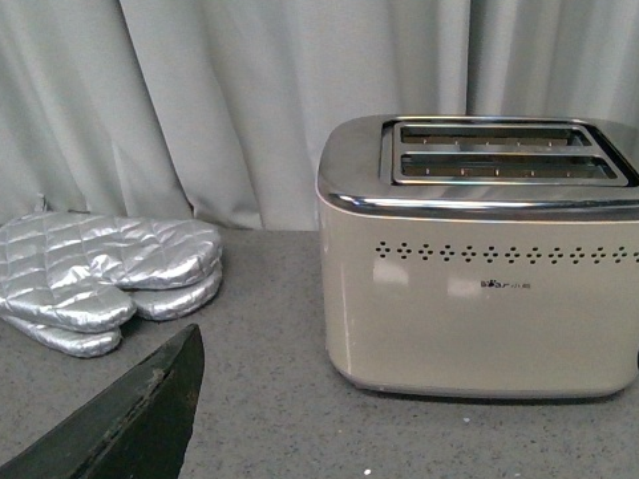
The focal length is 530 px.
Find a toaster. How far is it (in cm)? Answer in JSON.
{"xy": [501, 252], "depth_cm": 32.6}
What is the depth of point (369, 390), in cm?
41.8
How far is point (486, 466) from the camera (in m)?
0.362
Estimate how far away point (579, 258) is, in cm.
32.8
